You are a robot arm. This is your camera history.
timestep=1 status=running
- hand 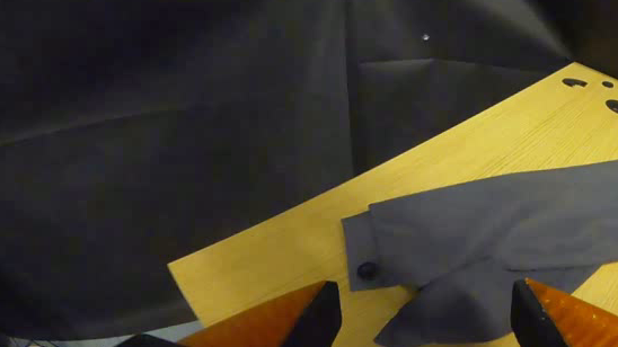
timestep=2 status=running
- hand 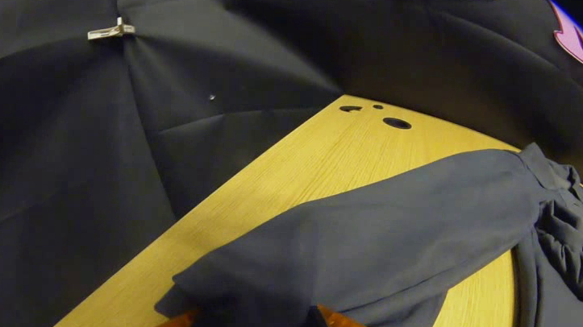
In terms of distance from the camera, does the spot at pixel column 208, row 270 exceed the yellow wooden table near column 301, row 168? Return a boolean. False
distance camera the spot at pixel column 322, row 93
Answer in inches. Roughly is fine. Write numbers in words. Twenty-three inches.
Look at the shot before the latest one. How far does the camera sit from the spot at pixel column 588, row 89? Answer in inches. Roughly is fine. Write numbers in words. Eighteen inches.
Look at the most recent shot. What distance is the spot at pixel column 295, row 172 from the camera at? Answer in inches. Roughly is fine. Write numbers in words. Twelve inches.
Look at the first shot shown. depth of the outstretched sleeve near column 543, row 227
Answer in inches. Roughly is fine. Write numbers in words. Ten inches.
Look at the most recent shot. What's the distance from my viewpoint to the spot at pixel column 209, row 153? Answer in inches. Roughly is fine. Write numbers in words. Twenty-two inches.
